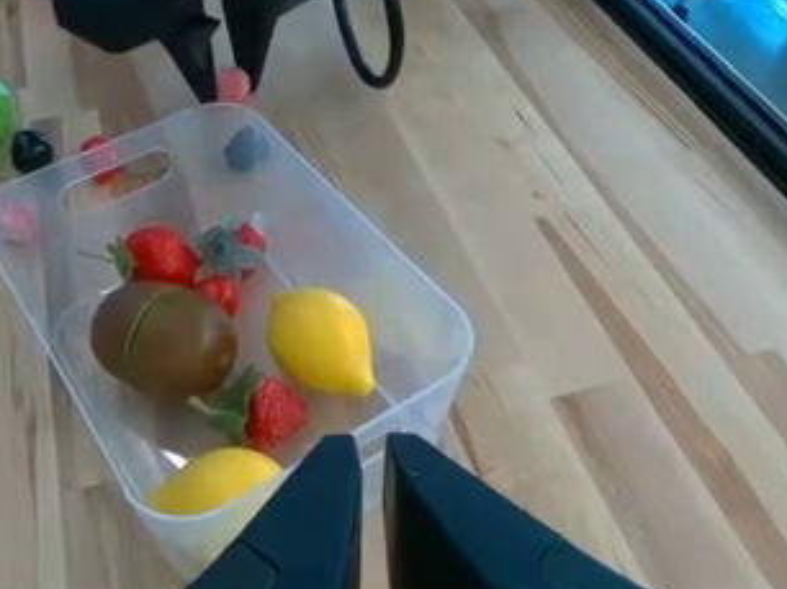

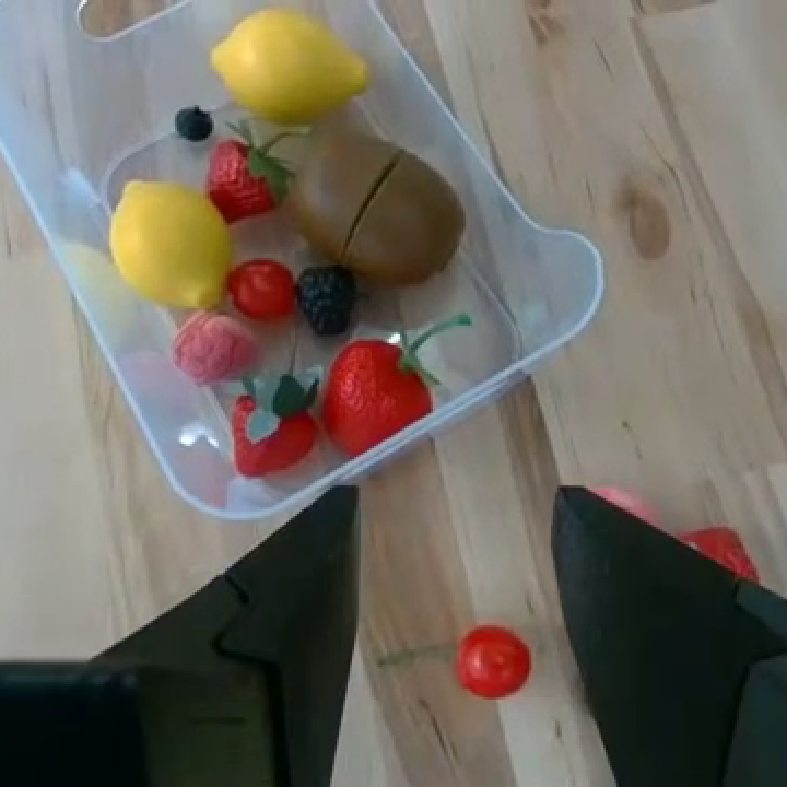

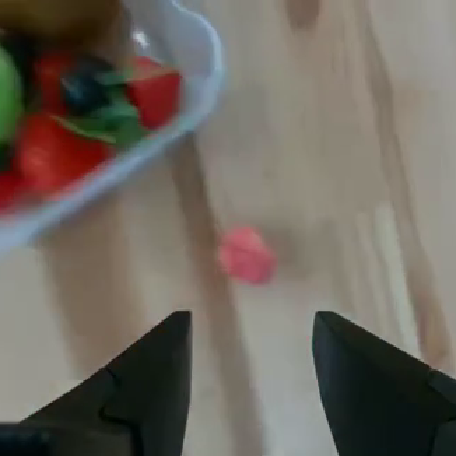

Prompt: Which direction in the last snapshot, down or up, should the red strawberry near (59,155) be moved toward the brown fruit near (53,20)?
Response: Up

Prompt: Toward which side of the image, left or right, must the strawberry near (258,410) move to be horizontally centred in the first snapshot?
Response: Right

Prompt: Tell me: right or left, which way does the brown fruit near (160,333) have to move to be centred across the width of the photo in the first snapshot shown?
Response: Right

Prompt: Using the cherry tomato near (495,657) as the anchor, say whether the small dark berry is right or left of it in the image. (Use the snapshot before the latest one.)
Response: Left

